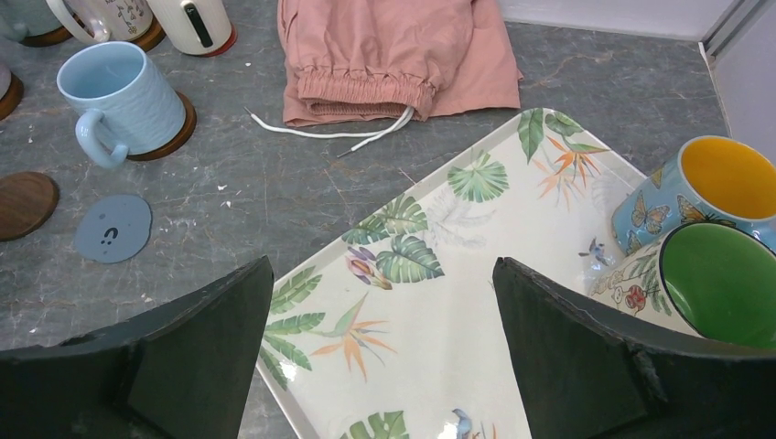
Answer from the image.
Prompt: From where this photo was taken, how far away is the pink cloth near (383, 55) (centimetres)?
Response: The pink cloth near (383, 55) sits about 47.7 centimetres away.

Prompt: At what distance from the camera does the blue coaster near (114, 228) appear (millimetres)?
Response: 436 millimetres or so.

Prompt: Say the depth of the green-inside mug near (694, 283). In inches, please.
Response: I'd estimate 14.2 inches.

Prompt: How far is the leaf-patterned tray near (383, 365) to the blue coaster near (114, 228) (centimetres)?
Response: Roughly 33.2 centimetres in a straight line.

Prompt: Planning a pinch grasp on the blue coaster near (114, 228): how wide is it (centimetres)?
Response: About 8.1 centimetres, judging by the image.

